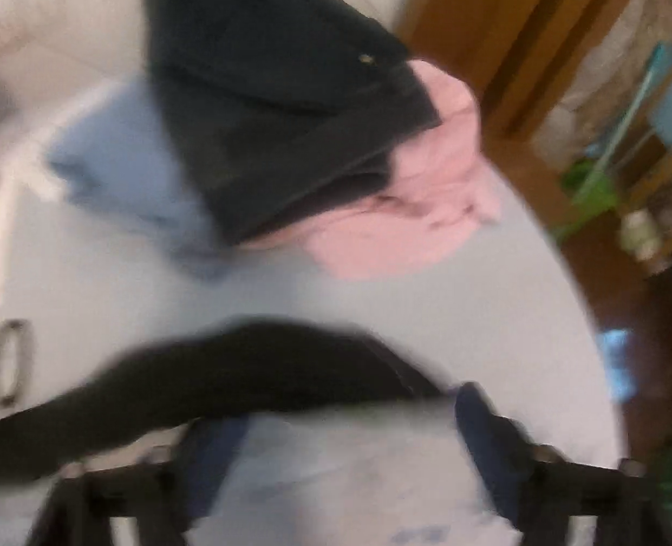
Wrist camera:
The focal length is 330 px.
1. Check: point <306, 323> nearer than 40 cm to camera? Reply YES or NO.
YES
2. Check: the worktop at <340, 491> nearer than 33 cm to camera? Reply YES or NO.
YES
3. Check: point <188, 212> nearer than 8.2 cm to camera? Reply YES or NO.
NO
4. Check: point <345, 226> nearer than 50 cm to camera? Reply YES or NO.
YES
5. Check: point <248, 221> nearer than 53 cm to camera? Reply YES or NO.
YES
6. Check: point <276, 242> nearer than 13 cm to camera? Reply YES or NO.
NO
